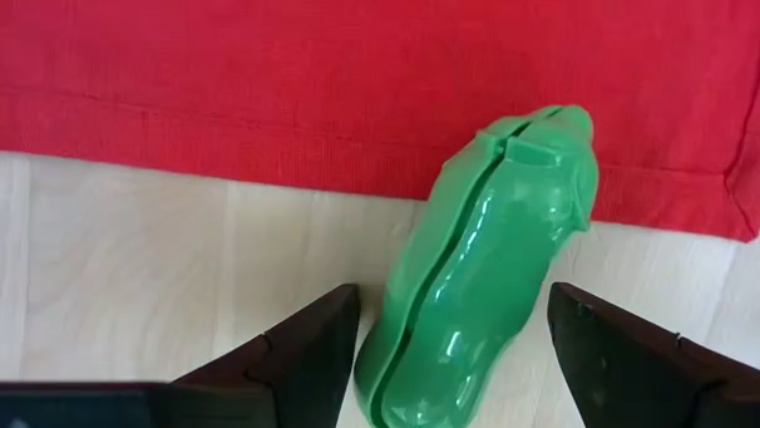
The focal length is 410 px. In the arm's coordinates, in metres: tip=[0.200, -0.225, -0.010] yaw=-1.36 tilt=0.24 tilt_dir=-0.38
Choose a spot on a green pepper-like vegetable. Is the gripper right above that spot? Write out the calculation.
Green pepper-like vegetable: at (483, 271)
Spot straight below the gripper: (442, 300)
Error right in the image ≈ 0.001 m
Error up in the image ≈ 0.016 m
Image right, in the arm's axes = (cos(yaw), sin(yaw)) = (cos(-1.36), sin(-1.36)) = (0.209, -0.978)
Image up, in the arm's axes = (-sin(yaw), cos(yaw)) = (0.978, 0.209)
Move = error right * image right + error up * image up = 0.001 * (0.209, -0.978) + 0.016 * (0.978, 0.209) = (0.016, 0.002) m
New position = tip + move = (0.200, -0.225) + (0.016, 0.002) = (0.216, -0.223) m
Distance to move = sqrt(0.016^2 + 0.002^2) = 0.016 m
Lined up (within 0.02 m)? 0.016 < 0.02, so yes
